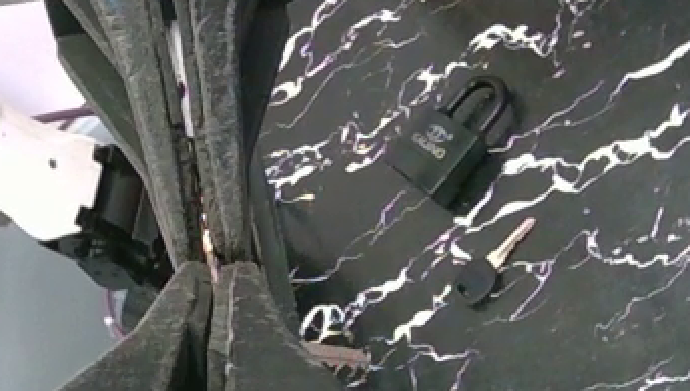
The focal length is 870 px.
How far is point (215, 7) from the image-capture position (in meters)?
0.147

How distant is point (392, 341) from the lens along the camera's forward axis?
1.811 feet

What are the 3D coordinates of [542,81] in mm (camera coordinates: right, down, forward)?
(123, -72, 563)

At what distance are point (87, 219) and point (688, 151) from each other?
1.193 ft

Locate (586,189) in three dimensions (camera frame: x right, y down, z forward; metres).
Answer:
(0.136, -0.004, 0.511)

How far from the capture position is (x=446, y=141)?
1.833 ft

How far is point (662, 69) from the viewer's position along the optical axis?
51.2cm

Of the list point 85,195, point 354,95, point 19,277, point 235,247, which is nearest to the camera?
point 235,247

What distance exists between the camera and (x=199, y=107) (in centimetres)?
14.9

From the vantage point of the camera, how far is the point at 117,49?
147 mm

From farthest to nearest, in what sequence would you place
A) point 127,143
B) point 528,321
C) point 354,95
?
point 354,95
point 528,321
point 127,143

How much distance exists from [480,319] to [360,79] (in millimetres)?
232

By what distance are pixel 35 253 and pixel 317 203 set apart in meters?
0.388

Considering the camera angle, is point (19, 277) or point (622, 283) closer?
point (622, 283)

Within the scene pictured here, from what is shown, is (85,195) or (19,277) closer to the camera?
(85,195)

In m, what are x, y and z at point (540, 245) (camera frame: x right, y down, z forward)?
(0.111, 0.029, 0.515)

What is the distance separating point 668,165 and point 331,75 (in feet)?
0.945

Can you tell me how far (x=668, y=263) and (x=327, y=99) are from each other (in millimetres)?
305

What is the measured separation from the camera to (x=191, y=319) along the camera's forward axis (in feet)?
0.361

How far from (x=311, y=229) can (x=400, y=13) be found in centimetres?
18.1

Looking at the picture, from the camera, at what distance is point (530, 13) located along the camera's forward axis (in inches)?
23.24

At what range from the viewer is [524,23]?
0.590 m

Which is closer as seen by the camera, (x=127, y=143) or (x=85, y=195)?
(x=127, y=143)
